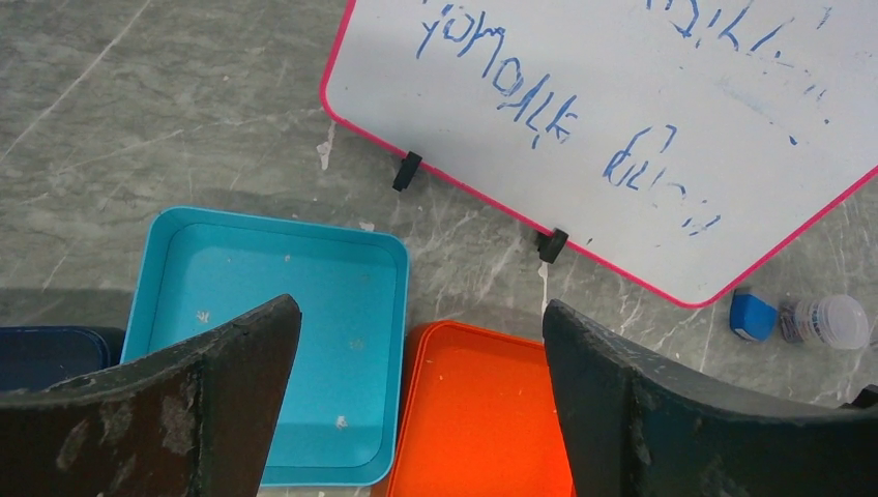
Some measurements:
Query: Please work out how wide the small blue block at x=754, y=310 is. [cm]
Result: I'd estimate 5.0cm.
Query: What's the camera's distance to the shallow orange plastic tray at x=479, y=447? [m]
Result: Depth: 0.392m.
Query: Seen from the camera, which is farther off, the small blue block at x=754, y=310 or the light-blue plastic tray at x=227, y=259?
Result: Probably the small blue block.
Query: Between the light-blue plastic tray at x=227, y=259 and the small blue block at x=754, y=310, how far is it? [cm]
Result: approx 53.9cm
